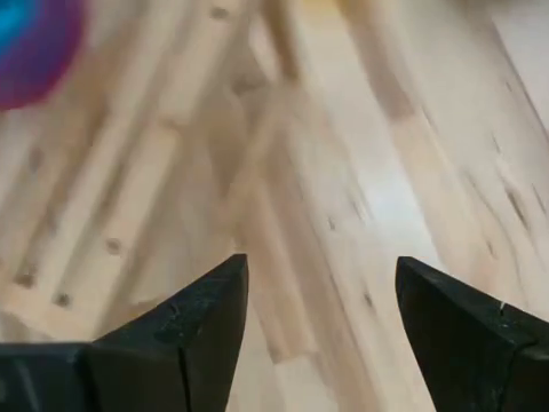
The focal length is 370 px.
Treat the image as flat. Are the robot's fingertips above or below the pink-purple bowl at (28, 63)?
below
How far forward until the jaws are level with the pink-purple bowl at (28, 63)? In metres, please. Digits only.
0.099
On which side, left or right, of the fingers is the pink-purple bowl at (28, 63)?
left
